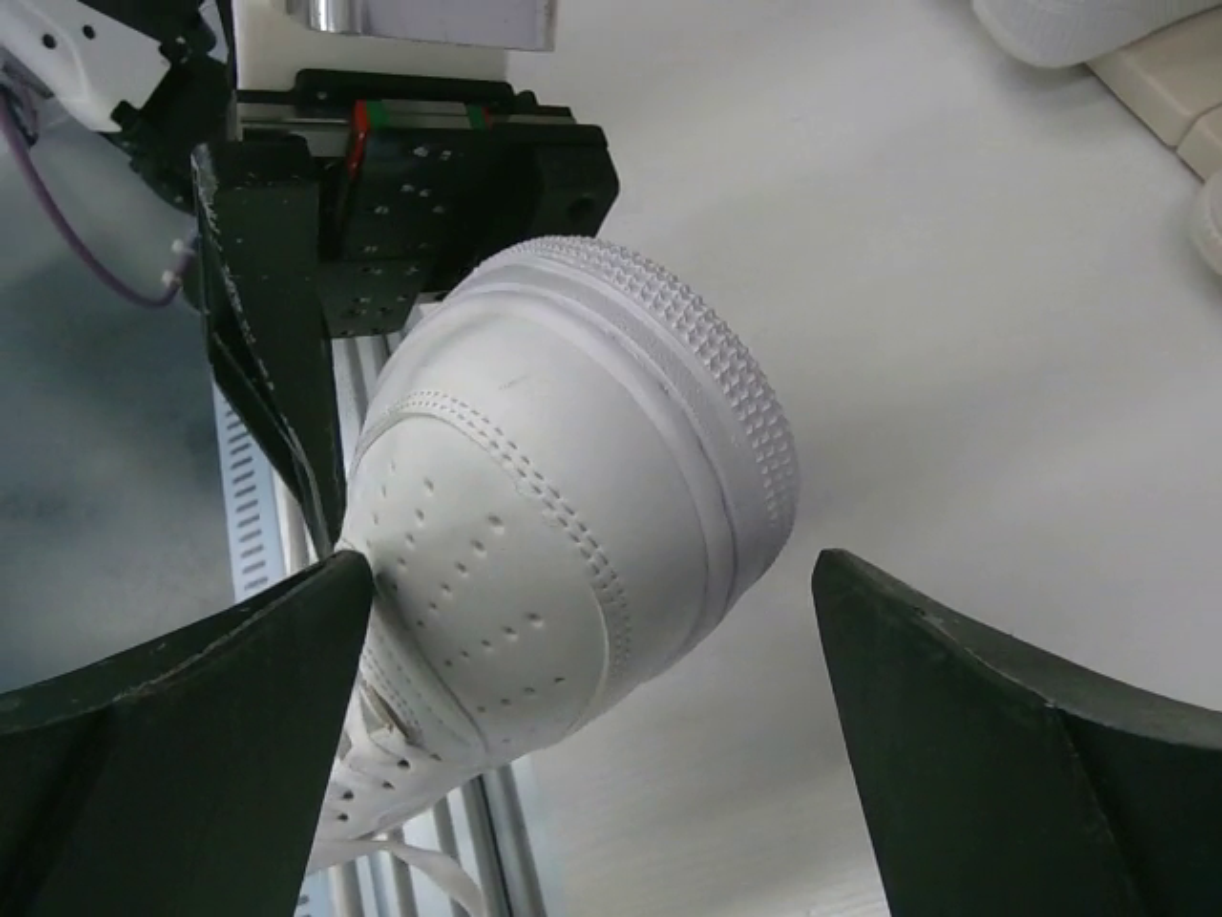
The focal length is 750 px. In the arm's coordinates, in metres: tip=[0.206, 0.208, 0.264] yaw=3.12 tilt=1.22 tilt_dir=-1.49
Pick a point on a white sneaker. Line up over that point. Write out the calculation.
White sneaker: pixel (575, 469)
Spot straight below the gripper: (592, 566)
Error right in the picture ~ 0.009 m, ignoring height (the point only appears left of the landing spot because of the viewpoint)
Error up in the picture ~ 0.007 m
Picture right, in the arm's axes = (cos(yaw), sin(yaw)) = (cos(3.12), sin(3.12)) = (-1.000, 0.022)
Picture up, in the arm's axes = (-sin(yaw), cos(yaw)) = (-0.022, -1.000)
Move = error right * picture right + error up * picture up = 0.009 * (-1.000, 0.022) + 0.007 * (-0.022, -1.000) = (-0.009, -0.007) m
New position = tip + move = (0.206, 0.208) + (-0.009, -0.007) = (0.197, 0.201) m
Distance to move = sqrt((-0.009)**2 + (-0.007)**2) = 0.011 m
Already lined up (within 0.02 m)? 0.011 < 0.02, so yes
